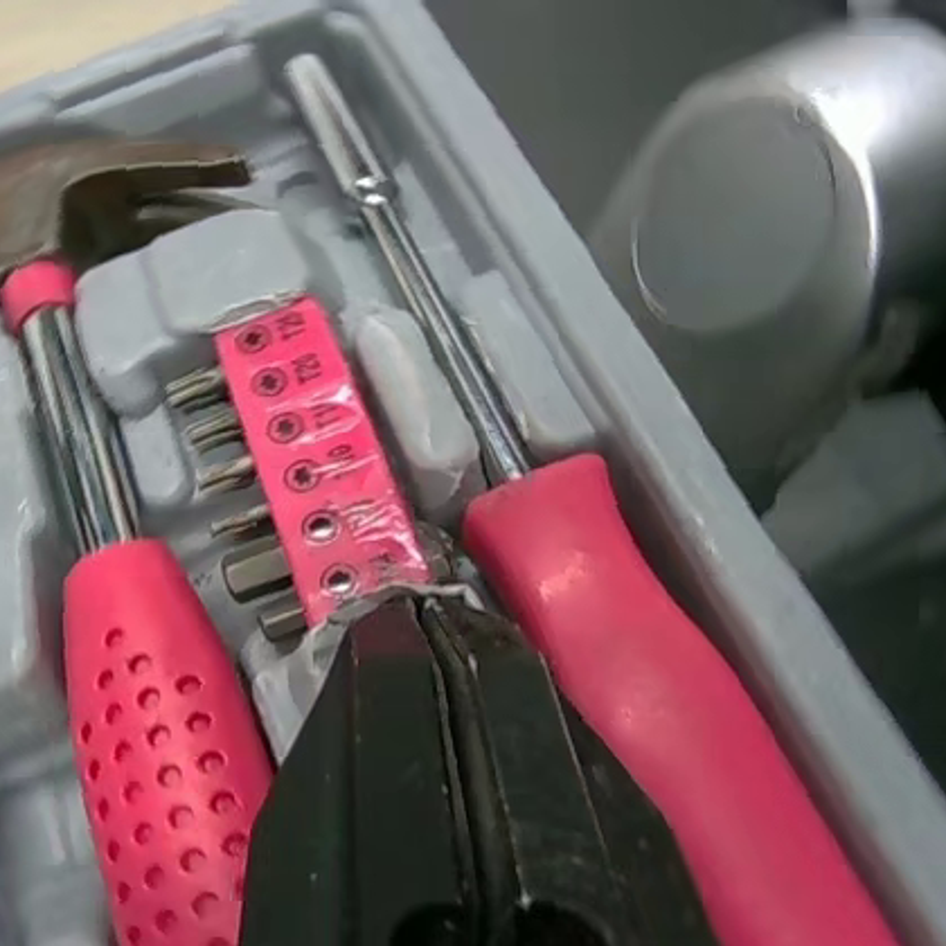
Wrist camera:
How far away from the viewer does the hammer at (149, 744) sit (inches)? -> 3.6 in
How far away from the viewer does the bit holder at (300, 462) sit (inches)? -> 4.1 in
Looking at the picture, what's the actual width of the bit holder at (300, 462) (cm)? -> 1.4 cm
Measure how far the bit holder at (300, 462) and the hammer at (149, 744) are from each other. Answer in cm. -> 3.6 cm
